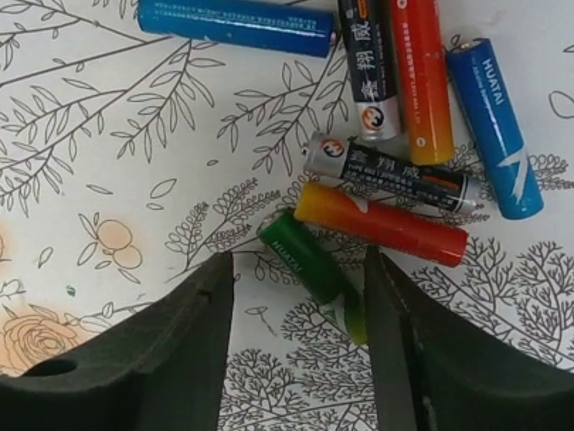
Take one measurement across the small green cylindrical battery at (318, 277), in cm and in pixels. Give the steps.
Physical span: about 1.0 cm
Endpoints: (306, 288), (335, 262)
Apparent span = sqrt((335 - 306)^2 + (288 - 262)^2) = 39 px
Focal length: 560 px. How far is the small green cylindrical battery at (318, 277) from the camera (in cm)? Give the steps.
Distance = focal length * physical span / apparent span = 560 * 1.0 / 39 = 14.4 cm
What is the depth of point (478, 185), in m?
0.135
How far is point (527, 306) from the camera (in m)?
0.152
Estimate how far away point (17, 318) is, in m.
0.174
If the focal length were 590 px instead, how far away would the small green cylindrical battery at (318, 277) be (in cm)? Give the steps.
Distance = focal length * physical span / apparent span = 590 * 1.0 / 39 = 15.1 cm
